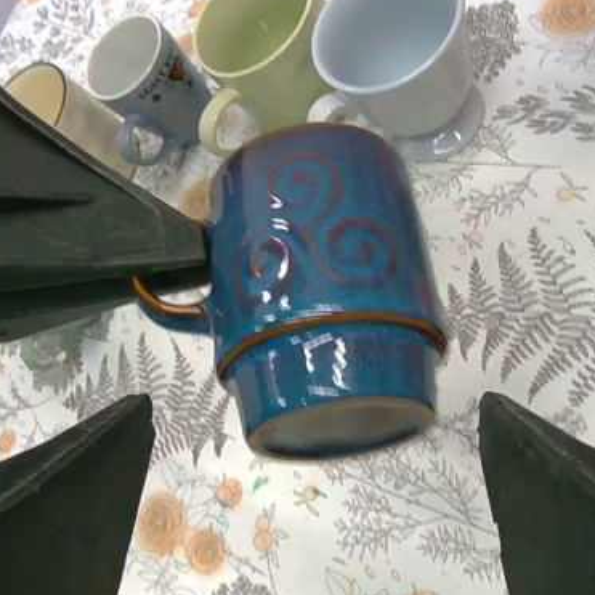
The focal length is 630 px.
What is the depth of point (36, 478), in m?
0.09
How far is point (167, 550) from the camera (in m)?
0.41
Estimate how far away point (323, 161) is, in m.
0.17
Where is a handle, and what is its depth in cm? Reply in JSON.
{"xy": [225, 98], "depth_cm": 39.5}
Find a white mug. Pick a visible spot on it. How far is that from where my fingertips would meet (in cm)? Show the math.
Where the fingertips would meet: at (313, 407), depth ≈ 14.9 cm
White mug: at (388, 39), depth ≈ 36.9 cm
Ahead = object depth - fingertip depth = 36.9 - 14.9 = 22.0 cm
Right of the fingertips ≈ 4.2 cm
Down from the fingertips ≈ -18.8 cm
Distance = √(ahead² + right² + down²) = √(22.0² + 4.2² + (-18.8)²) = 29.2 cm
